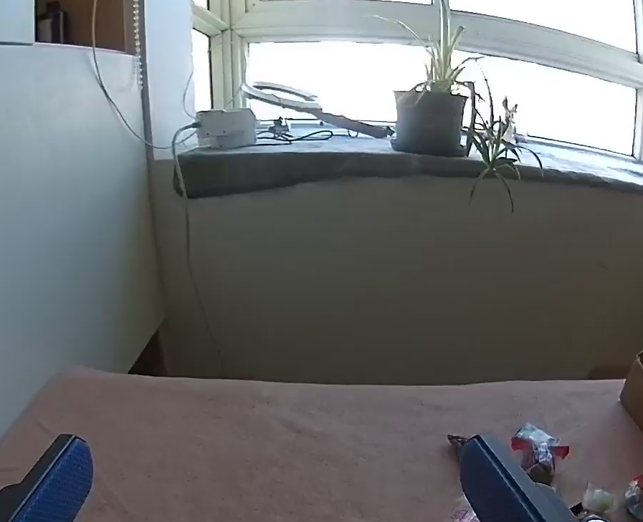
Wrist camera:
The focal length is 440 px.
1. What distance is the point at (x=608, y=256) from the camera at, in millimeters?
795 millimeters.
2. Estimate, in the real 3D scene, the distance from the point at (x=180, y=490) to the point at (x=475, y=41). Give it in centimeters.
154.9 centimeters.
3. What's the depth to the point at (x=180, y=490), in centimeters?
30.5 centimeters.
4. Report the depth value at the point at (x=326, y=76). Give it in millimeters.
1423 millimeters.
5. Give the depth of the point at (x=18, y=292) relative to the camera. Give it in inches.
15.5 inches.
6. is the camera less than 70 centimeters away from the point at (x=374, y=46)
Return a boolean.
False
